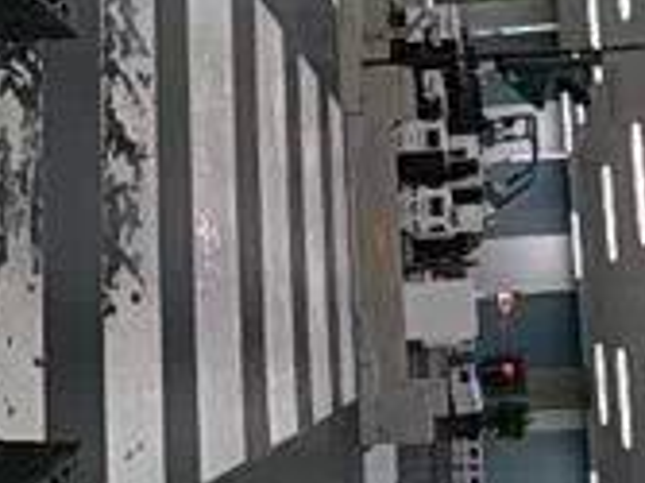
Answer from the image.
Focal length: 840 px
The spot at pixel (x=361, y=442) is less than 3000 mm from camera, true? no
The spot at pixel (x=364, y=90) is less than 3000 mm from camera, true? no
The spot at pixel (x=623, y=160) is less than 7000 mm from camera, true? no
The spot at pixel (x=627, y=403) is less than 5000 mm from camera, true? no
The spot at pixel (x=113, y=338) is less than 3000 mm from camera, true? yes
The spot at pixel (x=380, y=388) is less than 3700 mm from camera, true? no
